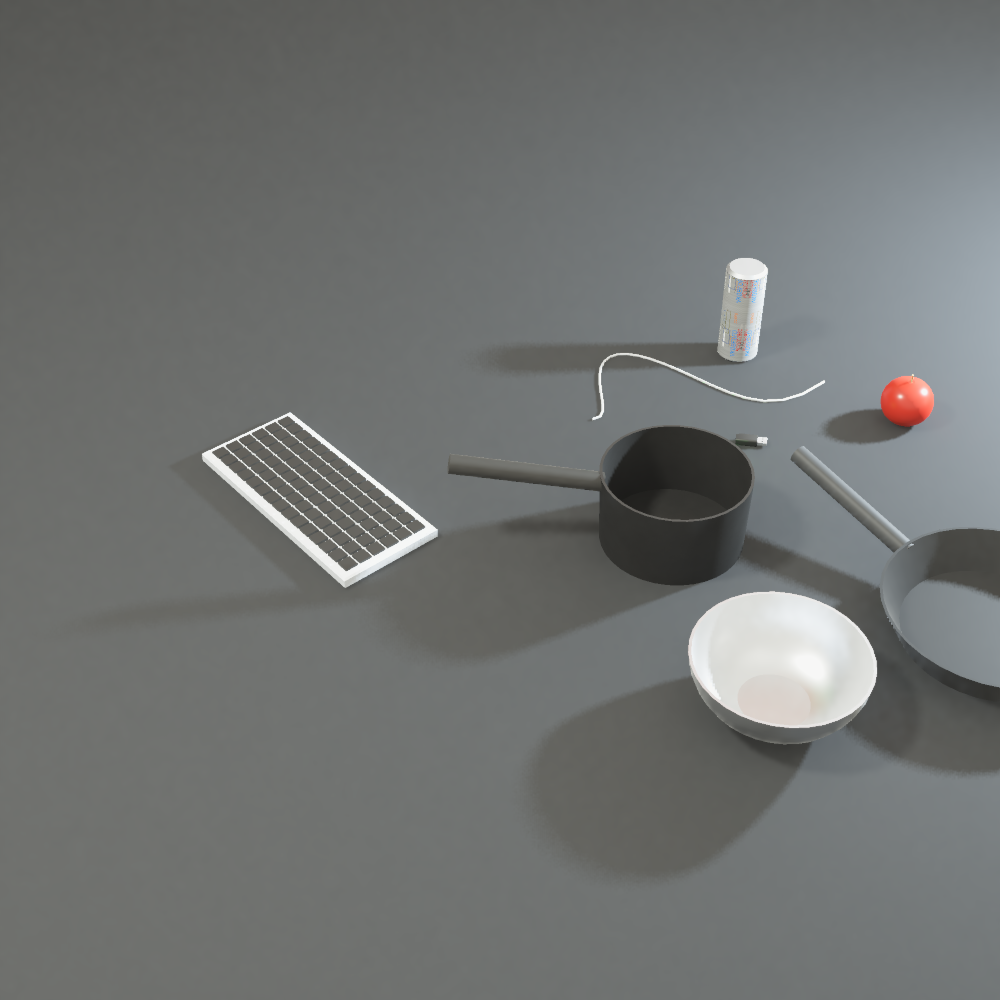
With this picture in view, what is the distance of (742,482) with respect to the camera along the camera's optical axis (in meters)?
1.523

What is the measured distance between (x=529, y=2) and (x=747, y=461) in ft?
5.566

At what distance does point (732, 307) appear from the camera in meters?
1.760

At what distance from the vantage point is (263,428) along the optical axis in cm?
169.2

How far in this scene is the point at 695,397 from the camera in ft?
5.754

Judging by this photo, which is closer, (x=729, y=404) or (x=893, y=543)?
(x=893, y=543)

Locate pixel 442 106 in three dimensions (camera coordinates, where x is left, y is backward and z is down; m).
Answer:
(0.104, -2.454, -0.715)

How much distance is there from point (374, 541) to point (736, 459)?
41.9 centimetres

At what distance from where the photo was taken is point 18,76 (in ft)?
8.481

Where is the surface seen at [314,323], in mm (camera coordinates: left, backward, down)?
(261, -1902, -249)

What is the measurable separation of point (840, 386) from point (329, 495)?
686mm

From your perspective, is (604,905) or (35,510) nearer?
(604,905)

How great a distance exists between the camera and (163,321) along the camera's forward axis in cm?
191.1

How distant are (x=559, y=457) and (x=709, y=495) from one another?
0.194 metres

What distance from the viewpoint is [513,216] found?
6.999 feet

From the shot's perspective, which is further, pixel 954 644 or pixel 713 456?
pixel 713 456

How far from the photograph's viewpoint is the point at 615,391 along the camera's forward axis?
176.6cm
